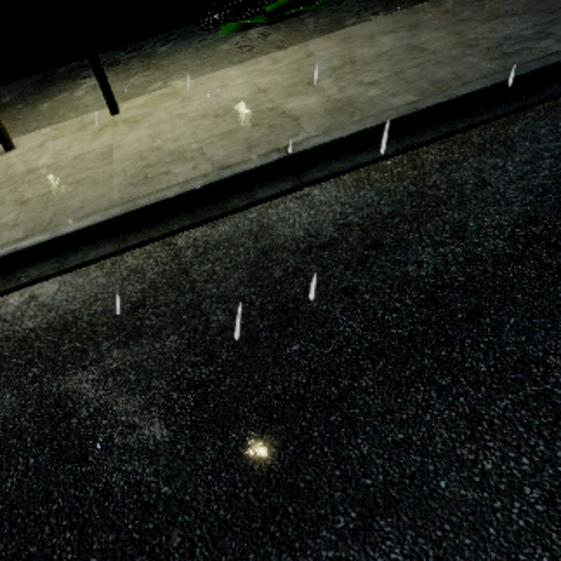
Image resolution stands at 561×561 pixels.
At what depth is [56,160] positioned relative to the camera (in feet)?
28.2

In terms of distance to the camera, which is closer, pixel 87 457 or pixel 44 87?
pixel 87 457

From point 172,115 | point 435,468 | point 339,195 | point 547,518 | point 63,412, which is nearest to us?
point 547,518

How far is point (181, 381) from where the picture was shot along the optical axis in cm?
429

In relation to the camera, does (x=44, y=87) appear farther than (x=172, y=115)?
Yes

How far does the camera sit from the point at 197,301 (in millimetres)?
5053

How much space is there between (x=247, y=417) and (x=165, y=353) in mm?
1058

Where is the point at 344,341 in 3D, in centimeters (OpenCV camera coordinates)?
(46, 41, 421)

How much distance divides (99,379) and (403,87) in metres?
5.42

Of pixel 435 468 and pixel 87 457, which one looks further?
pixel 87 457

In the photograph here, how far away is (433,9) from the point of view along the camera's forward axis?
10454mm

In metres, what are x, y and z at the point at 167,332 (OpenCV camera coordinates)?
(-0.97, 0.41, 4.80)

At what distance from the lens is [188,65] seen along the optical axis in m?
12.6

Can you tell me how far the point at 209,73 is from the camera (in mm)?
11368

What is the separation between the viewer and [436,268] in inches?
181

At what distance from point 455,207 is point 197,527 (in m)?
3.50

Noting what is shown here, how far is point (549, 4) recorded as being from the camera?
8.79 meters

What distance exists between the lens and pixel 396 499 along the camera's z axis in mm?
3191

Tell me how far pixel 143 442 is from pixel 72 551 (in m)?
0.74

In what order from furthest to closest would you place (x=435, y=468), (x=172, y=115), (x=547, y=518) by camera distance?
(x=172, y=115) > (x=435, y=468) > (x=547, y=518)

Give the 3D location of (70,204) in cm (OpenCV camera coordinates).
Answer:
(-271, -101, 696)

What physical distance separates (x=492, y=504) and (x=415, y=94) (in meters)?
5.38

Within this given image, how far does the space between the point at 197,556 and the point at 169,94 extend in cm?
879
